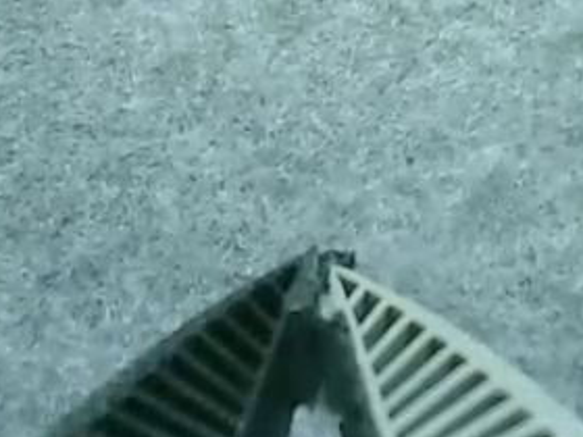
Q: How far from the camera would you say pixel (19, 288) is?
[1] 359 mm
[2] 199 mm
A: [2]
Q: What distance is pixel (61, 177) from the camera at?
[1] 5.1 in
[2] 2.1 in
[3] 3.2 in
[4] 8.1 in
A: [4]
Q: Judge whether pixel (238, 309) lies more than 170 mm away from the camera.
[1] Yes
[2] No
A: [2]
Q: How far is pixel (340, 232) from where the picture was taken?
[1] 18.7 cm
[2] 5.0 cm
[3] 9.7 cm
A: [1]
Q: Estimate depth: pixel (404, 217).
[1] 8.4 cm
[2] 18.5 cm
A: [2]
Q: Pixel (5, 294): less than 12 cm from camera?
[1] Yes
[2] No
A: [2]
